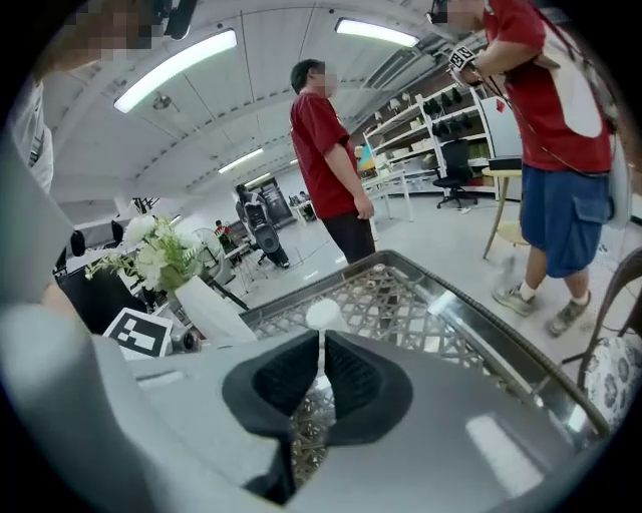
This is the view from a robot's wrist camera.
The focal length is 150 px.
Camera-wise, the spot at (378,337) or the spot at (243,139), which is closer? The spot at (378,337).
Is the camera closer to the spot at (335,163) than to the spot at (421,143)? (Y/N) Y.
Between the spot at (302,264) and the spot at (308,313), which is further from where the shot was taken? The spot at (302,264).
Checking: how far is the spot at (276,264) from my camera right now in cm? No need to be exact. Don't use digits. Two hundred eighty-one centimetres.
